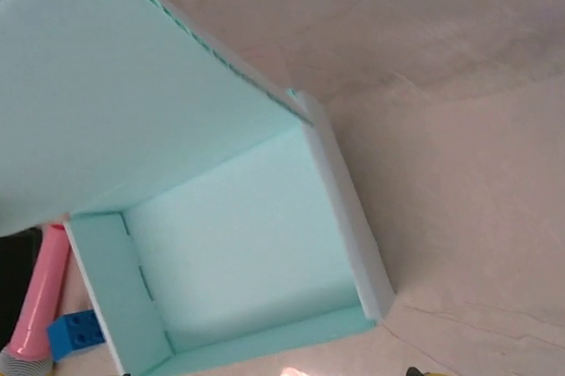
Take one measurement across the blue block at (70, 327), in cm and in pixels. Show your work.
Actual size ≈ 3.1 cm
Opposite edges: (65, 315), (79, 350)
Size in pixels = √((79 − 65)² + (350 − 315)²) = 38 px
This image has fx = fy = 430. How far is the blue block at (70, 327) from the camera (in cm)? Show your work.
Depth = focal length × actual size ÷ size in pixels = 430 × 3.1 ÷ 38 = 35.1 cm
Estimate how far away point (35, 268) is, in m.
0.394
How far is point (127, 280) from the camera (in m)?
0.260
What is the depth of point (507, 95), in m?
0.174
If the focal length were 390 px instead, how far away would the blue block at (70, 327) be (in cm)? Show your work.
Depth = focal length × actual size ÷ size in pixels = 390 × 3.1 ÷ 38 = 31.8 cm
